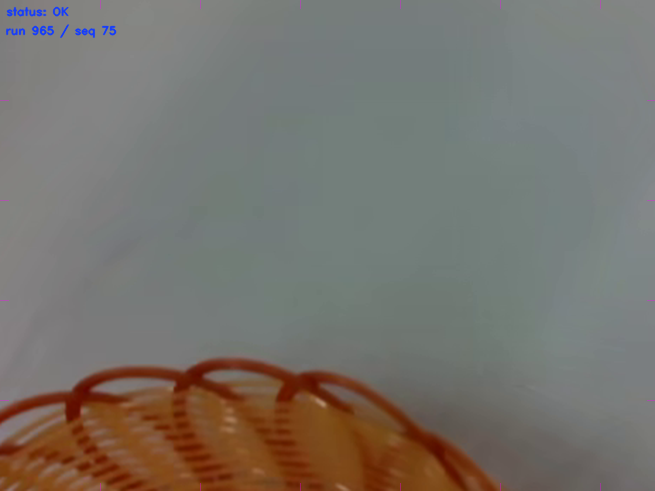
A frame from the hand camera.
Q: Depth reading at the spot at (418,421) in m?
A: 0.270 m.
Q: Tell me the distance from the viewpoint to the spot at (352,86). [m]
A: 0.329 m.
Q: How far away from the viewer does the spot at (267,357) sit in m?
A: Depth: 0.294 m.
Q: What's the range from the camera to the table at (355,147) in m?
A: The depth is 0.318 m.
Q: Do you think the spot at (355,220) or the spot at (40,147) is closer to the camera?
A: Going with the spot at (355,220).
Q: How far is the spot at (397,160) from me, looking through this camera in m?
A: It's roughly 0.310 m from the lens.
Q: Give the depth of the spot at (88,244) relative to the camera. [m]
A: It's about 0.335 m away.
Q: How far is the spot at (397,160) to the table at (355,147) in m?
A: roughly 0.018 m
